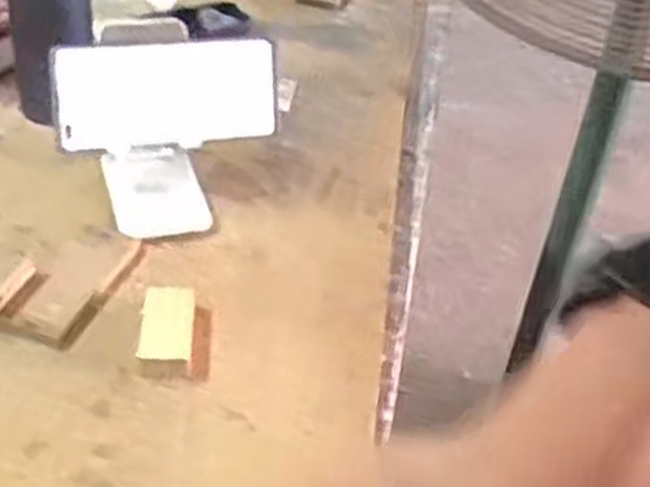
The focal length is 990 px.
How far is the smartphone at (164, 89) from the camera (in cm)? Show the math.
Edge pixels: (53, 102), (275, 90)
Real span across the line of sight ≈ 16.3 cm
Span in pixels = √((275 - 53)² + (102 - 90)²) = 222 px
Distance from the camera = focal length × real span / span in pixels = 990 × 16.3 / 222 = 72.7 cm
